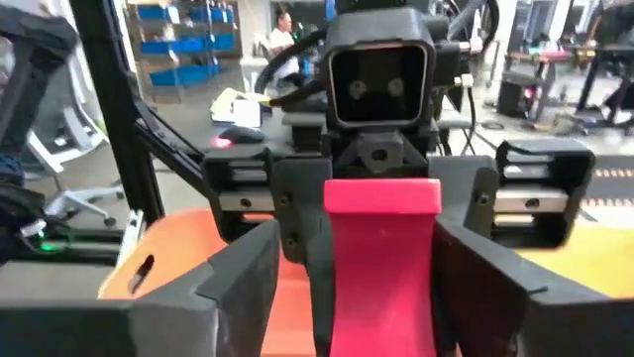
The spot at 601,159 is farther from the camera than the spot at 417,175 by 125.9 inches.
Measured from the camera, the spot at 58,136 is 77.0 inches away.
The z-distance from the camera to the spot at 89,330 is 1.4 inches.
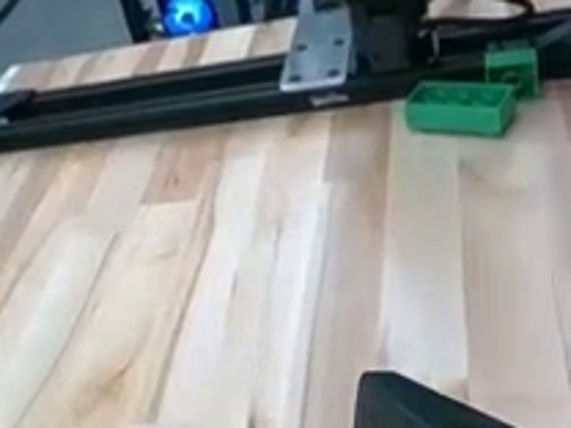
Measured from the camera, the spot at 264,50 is 32.9 inches away.
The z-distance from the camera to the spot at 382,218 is 23.1 inches.
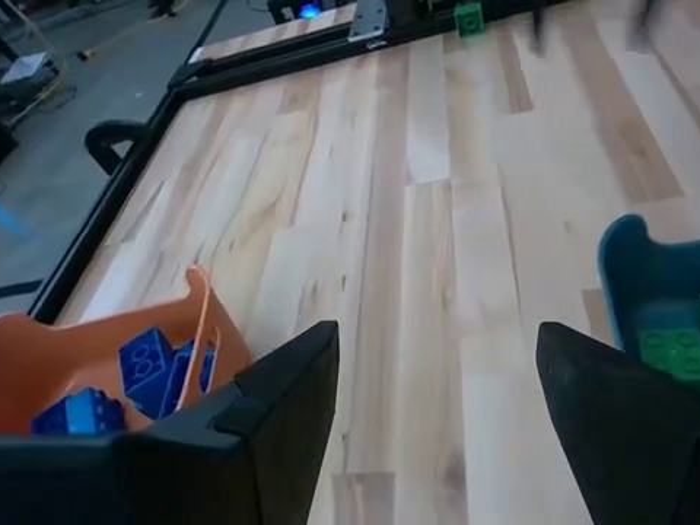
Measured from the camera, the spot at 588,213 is 14.1 inches away.
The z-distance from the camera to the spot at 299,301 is 15.9 inches.
